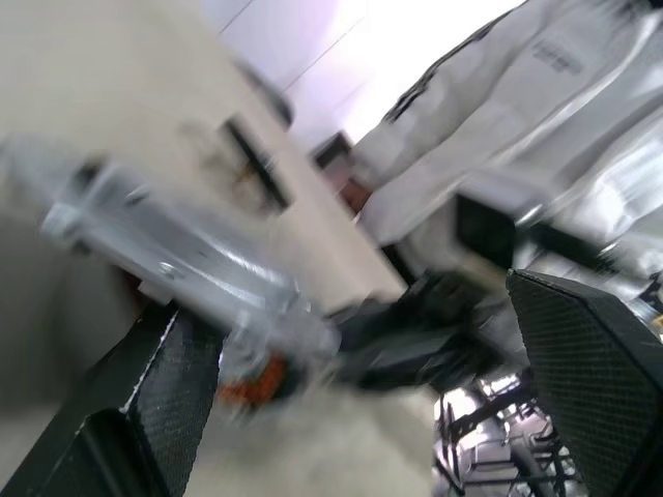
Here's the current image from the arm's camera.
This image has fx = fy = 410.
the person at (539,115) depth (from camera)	68 cm.
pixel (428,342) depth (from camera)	18 cm.
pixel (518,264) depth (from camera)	19 cm.
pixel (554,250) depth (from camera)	20 cm.
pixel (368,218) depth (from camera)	80 cm.
